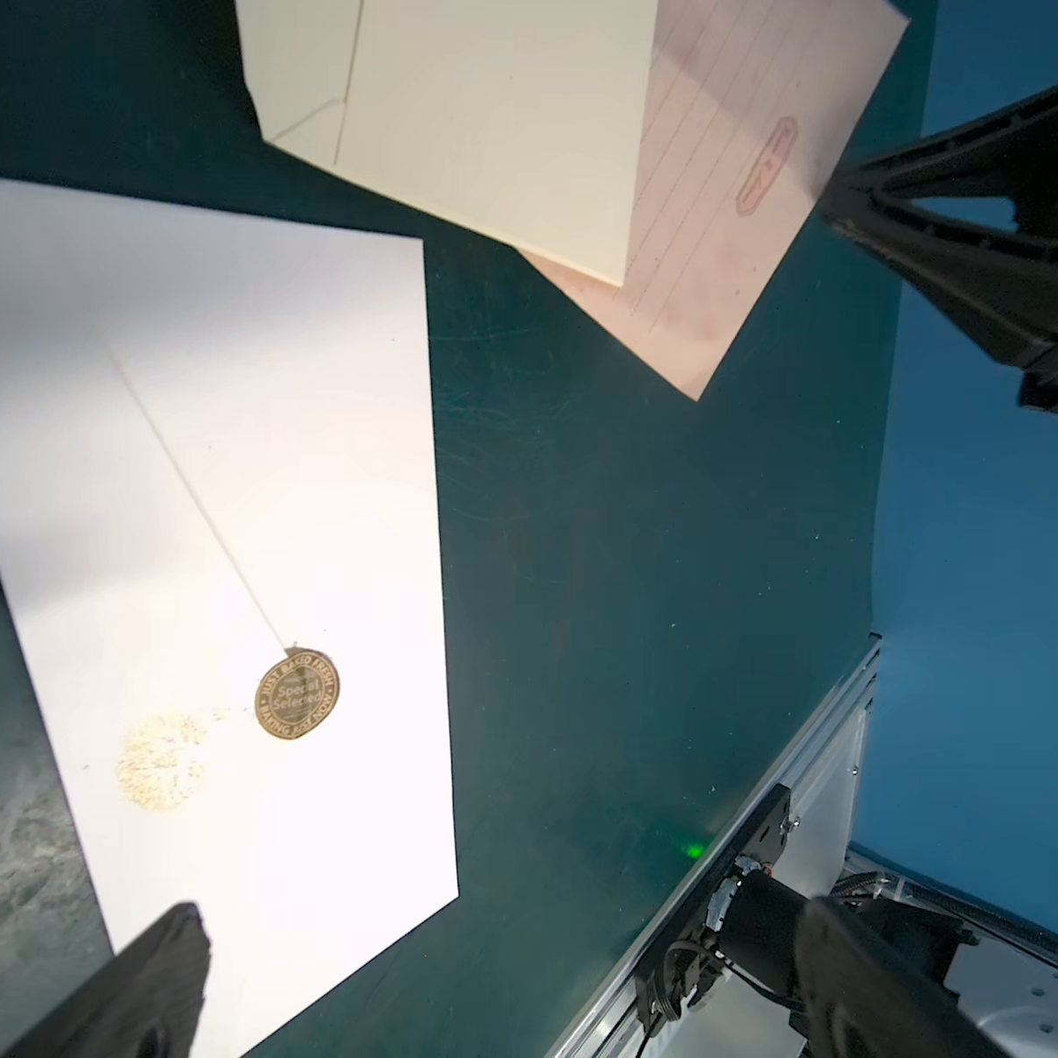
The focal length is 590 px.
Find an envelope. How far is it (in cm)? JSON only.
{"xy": [187, 368], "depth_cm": 13.3}
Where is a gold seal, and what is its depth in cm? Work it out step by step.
Position in the image: (298, 685)
Edge pixels: (271, 668), (323, 720)
Apparent size = √((323 − 271)² + (720 − 668)²) = 74 px
True size ≈ 2.2 cm
Distance = focal length × true size ÷ apparent size = 590 × 2.2 ÷ 74 = 17.5 cm
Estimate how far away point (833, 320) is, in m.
0.354
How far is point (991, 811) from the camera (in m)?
0.569
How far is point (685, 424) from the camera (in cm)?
27.3
